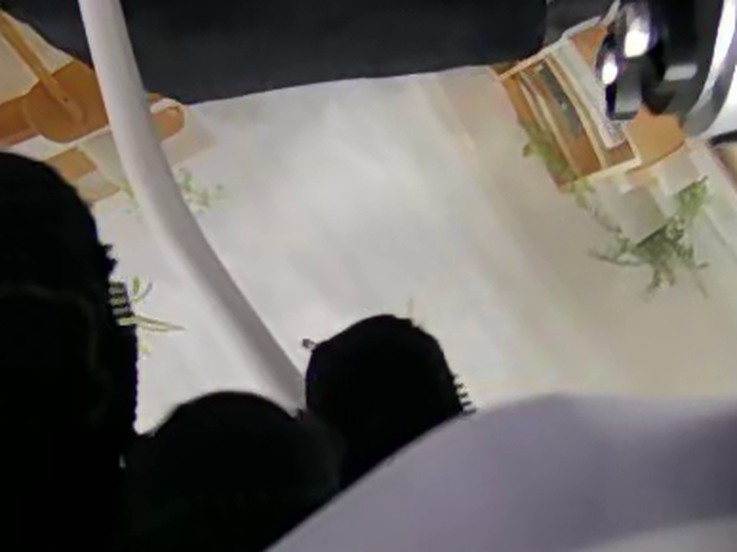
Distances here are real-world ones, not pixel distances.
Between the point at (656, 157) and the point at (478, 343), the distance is 0.313 meters.
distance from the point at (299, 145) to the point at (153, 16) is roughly 0.611 meters
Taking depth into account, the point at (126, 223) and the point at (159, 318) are 0.073 meters apart.
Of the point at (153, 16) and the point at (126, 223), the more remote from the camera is the point at (126, 223).
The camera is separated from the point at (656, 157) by 1.011 meters.
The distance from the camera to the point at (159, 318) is 0.686 meters.
